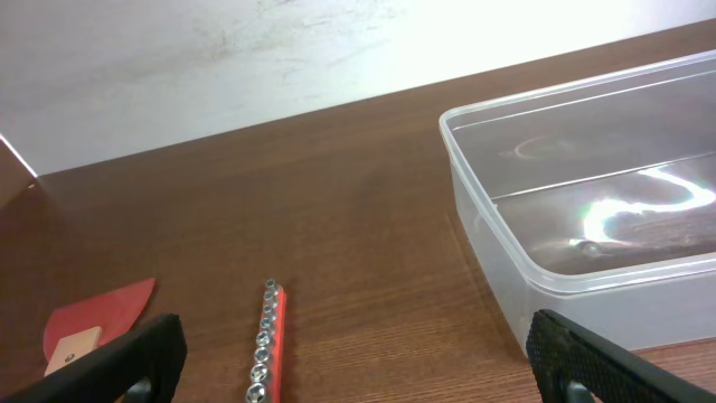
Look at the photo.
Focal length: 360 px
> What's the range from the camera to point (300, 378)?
Its depth is about 10.0 in.
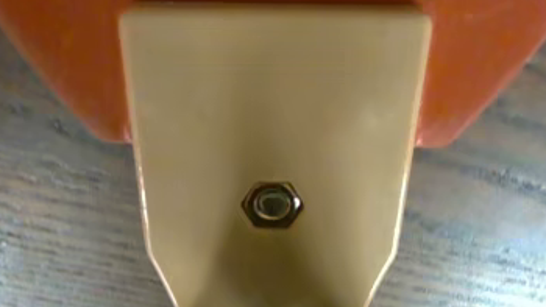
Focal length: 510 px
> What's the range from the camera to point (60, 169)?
Its depth is about 3.2 in.
